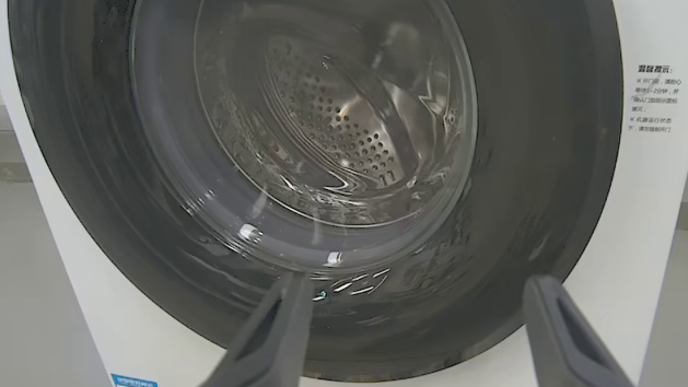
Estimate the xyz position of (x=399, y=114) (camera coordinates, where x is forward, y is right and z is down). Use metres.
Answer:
(0.435, 0.045, -0.064)

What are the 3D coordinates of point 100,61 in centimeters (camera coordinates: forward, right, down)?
(45.4, -19.5, -10.6)

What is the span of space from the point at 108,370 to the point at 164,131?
32.2cm

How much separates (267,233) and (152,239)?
0.324 feet

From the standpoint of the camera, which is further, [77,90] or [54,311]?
[54,311]

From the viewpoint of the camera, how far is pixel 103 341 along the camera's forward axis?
2.045 feet

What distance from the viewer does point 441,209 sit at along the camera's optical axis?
41.4 cm

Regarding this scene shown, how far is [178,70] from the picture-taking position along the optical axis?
470 millimetres

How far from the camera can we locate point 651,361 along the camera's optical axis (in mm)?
749

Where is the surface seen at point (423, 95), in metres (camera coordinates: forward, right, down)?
(0.414, 0.061, -0.075)

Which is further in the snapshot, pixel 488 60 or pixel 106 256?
pixel 106 256

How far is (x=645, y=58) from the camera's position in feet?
1.074

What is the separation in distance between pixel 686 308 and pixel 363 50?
2.539 ft

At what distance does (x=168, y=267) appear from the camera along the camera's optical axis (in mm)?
498

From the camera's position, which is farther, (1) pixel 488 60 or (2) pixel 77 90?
(2) pixel 77 90

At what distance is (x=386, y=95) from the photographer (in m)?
0.433

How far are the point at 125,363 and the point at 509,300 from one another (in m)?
0.454

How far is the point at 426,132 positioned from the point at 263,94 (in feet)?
0.481

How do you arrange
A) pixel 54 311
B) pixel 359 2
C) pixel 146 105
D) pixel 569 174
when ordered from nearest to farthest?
pixel 569 174 → pixel 359 2 → pixel 146 105 → pixel 54 311

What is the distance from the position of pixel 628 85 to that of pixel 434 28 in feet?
0.446

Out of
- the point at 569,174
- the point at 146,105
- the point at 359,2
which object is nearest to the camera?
the point at 569,174

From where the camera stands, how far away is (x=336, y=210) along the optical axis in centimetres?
49.0

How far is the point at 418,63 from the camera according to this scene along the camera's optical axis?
15.96 inches
